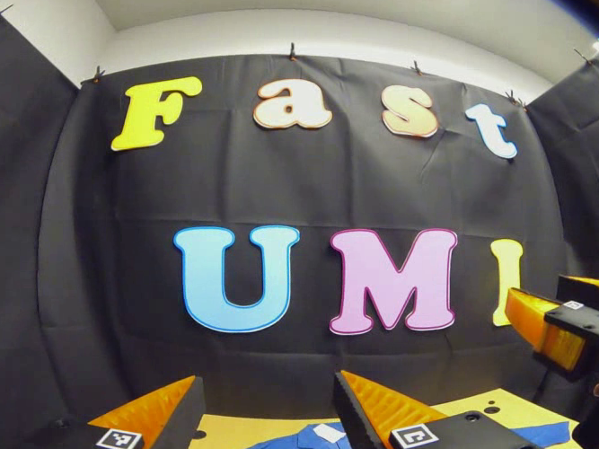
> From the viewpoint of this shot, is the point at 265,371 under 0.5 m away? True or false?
false
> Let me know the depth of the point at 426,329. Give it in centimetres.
Roughly 72.6 cm.
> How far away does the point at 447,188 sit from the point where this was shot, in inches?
That's 32.1 in.
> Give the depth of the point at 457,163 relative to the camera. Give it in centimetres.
Its depth is about 83.7 cm.
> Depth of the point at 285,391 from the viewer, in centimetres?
The point at 285,391 sits about 66.2 cm away.
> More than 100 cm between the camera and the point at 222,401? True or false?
false
